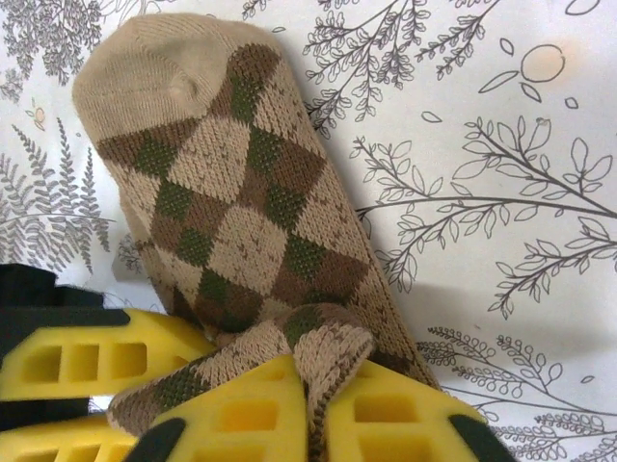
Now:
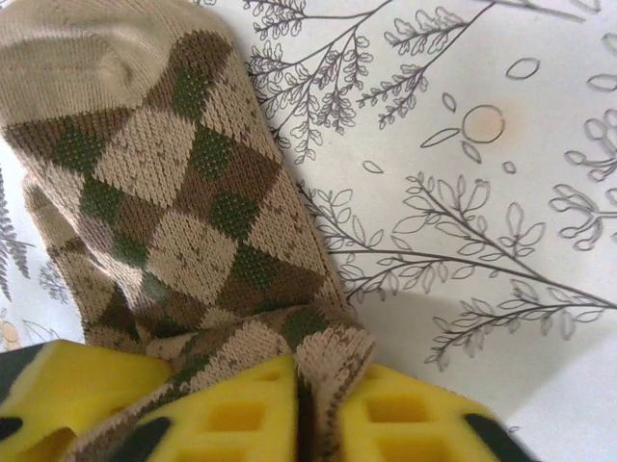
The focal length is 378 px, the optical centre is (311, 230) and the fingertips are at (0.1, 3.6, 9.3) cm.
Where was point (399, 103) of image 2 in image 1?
[457, 53]
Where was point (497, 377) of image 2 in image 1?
[568, 322]
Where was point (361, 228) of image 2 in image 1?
[420, 178]
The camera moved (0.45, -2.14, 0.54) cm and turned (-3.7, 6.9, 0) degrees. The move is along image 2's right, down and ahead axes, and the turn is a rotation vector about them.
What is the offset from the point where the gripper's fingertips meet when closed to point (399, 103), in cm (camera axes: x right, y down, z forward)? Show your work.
Match in image 1: (457, 53)
Lens distortion: small
With the camera's turn undone = (457, 53) rotated by (3.7, -6.9, 0) degrees = (411, 30)
Disparity in y = 30 − 103 = -73 px
Pixels from centre = 30 − 230 = -200 px
Depth = (focal length × move down − pixels from centre × move ahead) / disparity = (378 × (-2.14) − (-200) × 0.54) / (-73) = (-808.92 − (-108)) / (-73) = -700.92 / (-73) = 9.6 cm
Right of the camera = (x − centre x) × depth / focal length = (399 − 311) × 9.6 / 378 = 2.2 cm
Down from the camera = (y − centre y) × depth / focal length = (103 − 230) × 9.6 / 378 = -3.2 cm
Offset = (right, down, depth) − fingertips = (2.2, -3.2, 9.6) − (0.1, 3.6, 9.3) = (2.1, -6.8, 0.3) cm
Between the fingers? no
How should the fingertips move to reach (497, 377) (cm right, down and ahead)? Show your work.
Match in image 1: (568, 322)
Lens distortion: small
With the camera's turn undone = (568, 322) rotated by (3.7, -6.9, 0) degrees = (503, 291)
Disparity in y = 291 − 377 = -86 px
Pixels from centre = 291 − 230 = 61 px
Depth = (focal length × move down − pixels from centre × move ahead) / disparity = (378 × (-2.14) − 61 × 0.54) / (-86) = (-808.92 − 32.94) / (-86) = -841.86 / (-86) = 9.8 cm
Right of the camera = (x − centre x) × depth / focal length = (497 − 311) × 9.8 / 378 = 4.8 cm
Down from the camera = (y − centre y) × depth / focal length = (377 − 230) × 9.8 / 378 = 3.8 cm
Offset = (right, down, depth) − fingertips = (4.8, 3.8, 9.8) − (0.1, 3.6, 9.3) = (4.7, 0.2, 0.5) cm
Between the fingers? maybe
